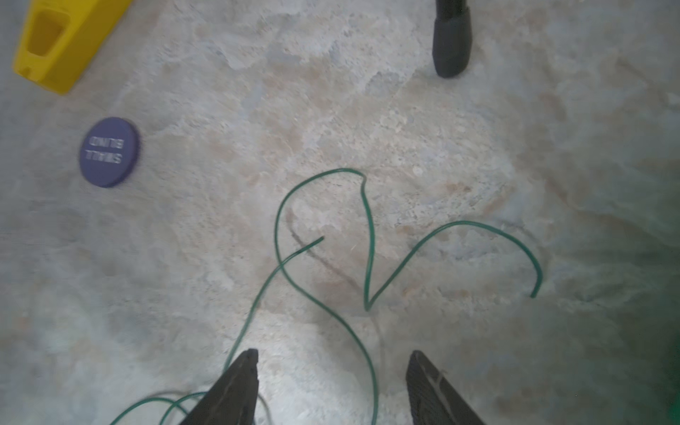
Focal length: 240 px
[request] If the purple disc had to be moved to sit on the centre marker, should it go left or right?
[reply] right
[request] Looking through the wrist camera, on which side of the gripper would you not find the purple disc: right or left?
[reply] right
